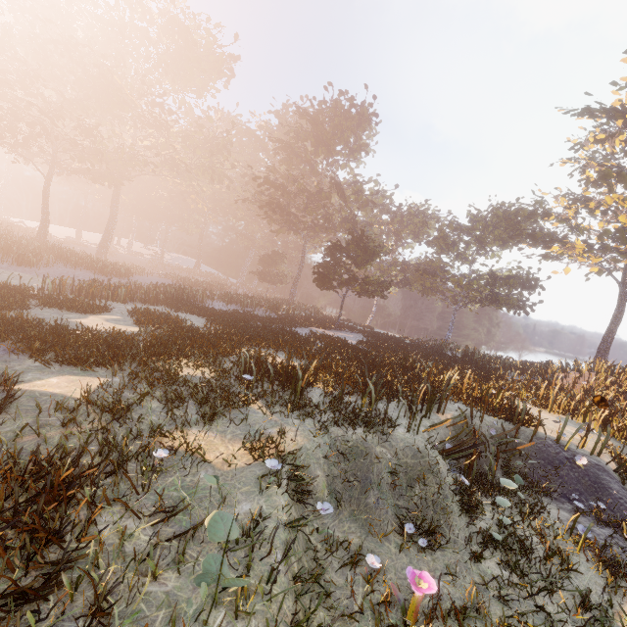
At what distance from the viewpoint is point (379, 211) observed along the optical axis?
43094 millimetres

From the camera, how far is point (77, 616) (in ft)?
8.46

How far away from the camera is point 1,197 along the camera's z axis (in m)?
60.3

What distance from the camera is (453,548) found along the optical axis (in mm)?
5355

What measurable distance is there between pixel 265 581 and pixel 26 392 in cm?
580

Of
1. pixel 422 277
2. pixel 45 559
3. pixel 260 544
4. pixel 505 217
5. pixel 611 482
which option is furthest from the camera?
pixel 422 277

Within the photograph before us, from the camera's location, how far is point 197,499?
417cm

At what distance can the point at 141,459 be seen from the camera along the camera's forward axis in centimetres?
470

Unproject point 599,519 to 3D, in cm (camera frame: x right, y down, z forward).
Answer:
(726, 524, 796)

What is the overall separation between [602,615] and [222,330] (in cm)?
1373

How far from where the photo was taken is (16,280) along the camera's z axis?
65.2 feet

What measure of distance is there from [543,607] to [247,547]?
4758 mm

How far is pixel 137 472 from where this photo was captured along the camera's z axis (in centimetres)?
441

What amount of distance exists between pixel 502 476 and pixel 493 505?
253 cm

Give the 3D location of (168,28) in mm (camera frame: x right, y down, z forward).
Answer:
(-17804, -35064, 38625)

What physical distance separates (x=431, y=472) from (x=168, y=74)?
174 feet

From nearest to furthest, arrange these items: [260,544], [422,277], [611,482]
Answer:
[260,544]
[611,482]
[422,277]

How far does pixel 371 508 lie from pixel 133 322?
475 inches

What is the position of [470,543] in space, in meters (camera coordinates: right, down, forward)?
(2.86, 4.17, 5.70)

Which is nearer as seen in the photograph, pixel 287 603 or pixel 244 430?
pixel 287 603

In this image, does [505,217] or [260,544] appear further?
[505,217]

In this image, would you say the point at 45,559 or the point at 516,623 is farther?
the point at 516,623

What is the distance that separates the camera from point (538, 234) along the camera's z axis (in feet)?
108
